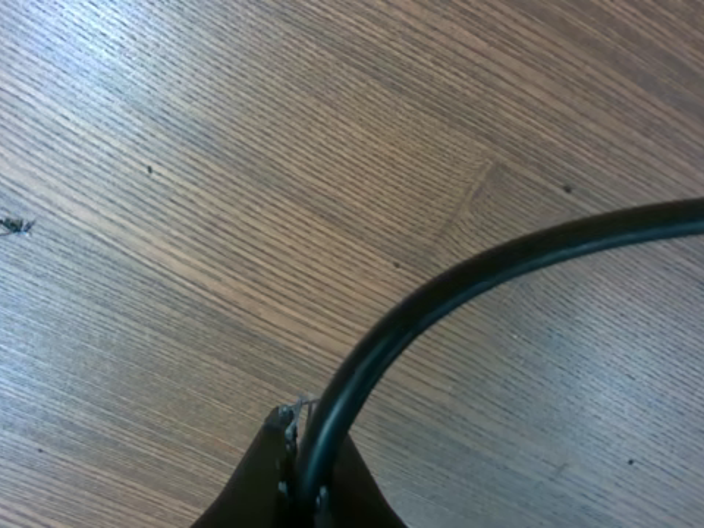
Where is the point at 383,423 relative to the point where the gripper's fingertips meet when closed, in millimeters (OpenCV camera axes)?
(22, 31, 103)

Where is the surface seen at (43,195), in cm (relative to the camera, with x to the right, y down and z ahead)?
(-11.1, -2.5, 16.1)

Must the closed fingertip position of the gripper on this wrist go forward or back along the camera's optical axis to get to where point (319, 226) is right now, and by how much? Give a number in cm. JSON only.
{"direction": "forward", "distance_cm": 8.2}

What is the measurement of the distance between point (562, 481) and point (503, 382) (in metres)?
0.06

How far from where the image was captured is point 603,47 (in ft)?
0.58

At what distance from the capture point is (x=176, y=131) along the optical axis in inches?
6.40

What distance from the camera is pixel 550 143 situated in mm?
181

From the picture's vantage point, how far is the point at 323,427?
76 millimetres

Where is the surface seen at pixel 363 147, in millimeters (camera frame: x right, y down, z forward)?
(3, -42, 172)

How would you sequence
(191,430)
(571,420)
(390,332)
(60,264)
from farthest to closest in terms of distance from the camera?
(571,420)
(191,430)
(60,264)
(390,332)

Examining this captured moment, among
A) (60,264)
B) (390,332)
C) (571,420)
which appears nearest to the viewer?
(390,332)

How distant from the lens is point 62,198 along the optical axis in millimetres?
162

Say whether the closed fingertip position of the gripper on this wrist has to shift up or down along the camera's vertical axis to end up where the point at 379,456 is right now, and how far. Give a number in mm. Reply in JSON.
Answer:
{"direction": "down", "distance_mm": 47}

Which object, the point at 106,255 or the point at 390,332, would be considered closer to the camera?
the point at 390,332

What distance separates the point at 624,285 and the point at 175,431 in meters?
0.19

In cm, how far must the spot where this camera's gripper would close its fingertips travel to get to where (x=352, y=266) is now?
9.3

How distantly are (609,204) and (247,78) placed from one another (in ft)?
0.47

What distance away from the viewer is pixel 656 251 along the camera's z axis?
195 mm

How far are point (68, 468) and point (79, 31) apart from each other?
16.8 centimetres

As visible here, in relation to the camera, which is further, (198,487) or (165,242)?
(198,487)

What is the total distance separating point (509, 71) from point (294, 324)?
121 millimetres

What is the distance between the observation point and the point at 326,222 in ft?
0.58

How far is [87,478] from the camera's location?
0.19 metres

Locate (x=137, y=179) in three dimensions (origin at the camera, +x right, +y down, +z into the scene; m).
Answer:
(-0.077, -0.030, 0.164)

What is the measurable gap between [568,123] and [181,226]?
14.6 centimetres

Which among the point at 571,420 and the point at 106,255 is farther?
the point at 571,420

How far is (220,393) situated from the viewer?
186 millimetres
